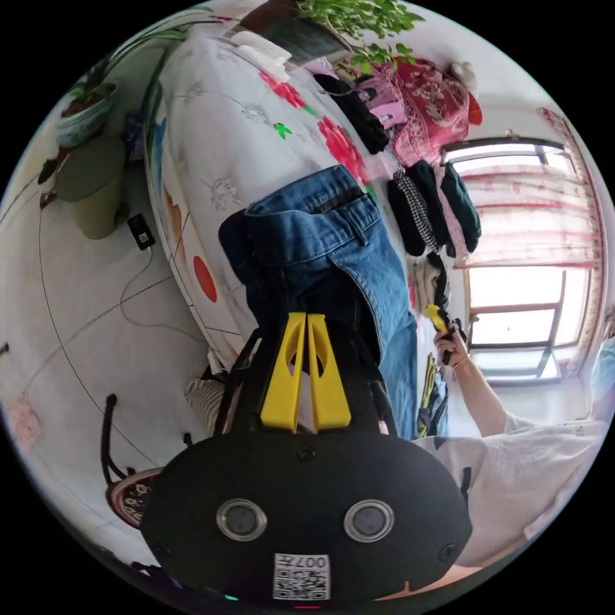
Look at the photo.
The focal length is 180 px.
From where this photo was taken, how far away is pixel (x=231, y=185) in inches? 5.7 inches
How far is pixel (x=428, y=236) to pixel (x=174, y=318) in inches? 44.3 inches
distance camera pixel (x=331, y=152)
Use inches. 10.6 inches
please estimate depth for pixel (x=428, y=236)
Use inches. 21.0 inches
